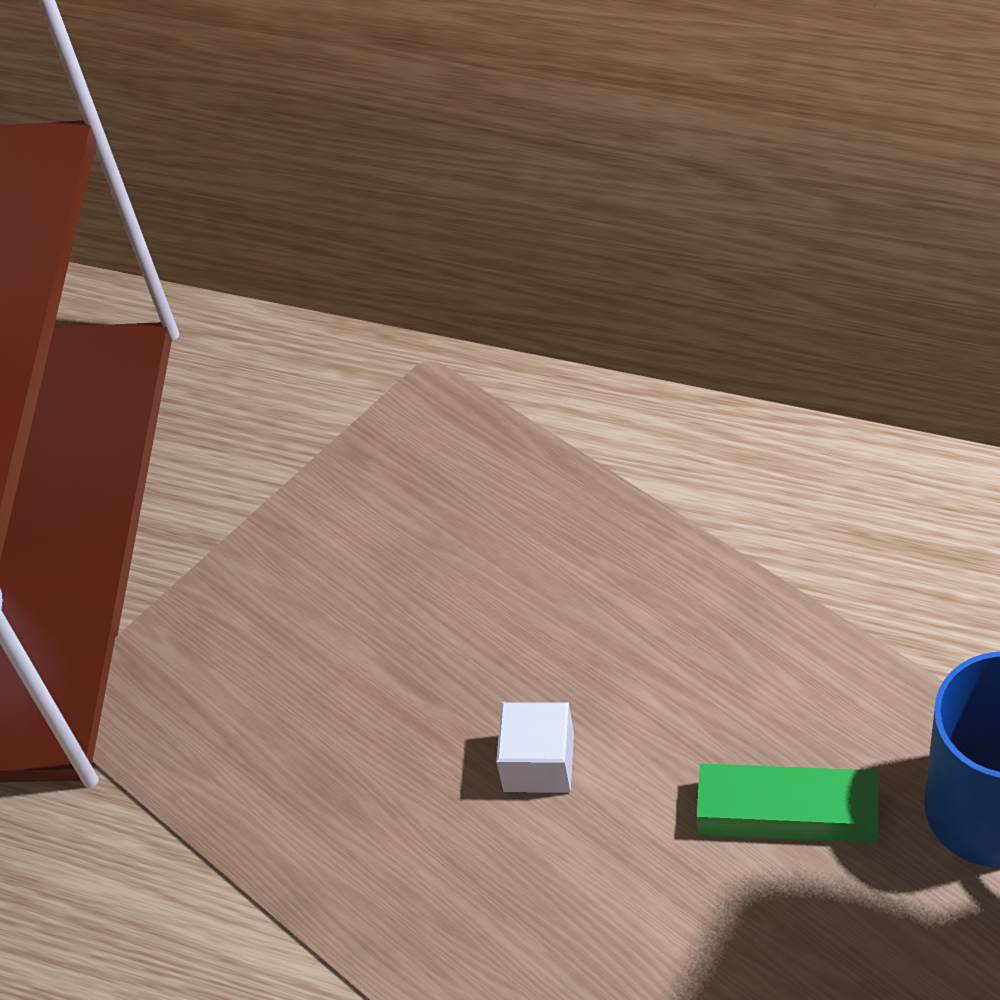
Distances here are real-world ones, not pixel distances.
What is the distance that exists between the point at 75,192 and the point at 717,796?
50.8 cm

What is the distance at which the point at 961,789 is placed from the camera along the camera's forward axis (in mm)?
1015

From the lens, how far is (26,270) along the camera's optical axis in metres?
1.137

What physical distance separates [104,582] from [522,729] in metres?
0.295

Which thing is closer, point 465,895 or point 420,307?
point 465,895

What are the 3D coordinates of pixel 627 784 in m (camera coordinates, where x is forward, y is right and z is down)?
(1.119, 0.071, 0.159)

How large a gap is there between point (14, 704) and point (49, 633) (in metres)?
0.051

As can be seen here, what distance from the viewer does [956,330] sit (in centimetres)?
141.1

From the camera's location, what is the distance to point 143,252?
1.294 metres

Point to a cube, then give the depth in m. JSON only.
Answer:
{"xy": [535, 747], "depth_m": 1.096}

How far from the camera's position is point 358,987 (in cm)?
106.6

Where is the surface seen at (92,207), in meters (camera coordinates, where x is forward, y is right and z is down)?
(1.651, -0.336, -0.241)

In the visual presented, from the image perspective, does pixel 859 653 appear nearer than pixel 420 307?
Yes

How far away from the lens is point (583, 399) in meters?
1.290

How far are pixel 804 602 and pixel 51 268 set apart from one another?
47.5 centimetres

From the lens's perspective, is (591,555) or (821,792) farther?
(591,555)

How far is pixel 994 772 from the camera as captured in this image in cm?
98.8

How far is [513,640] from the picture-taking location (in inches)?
46.60
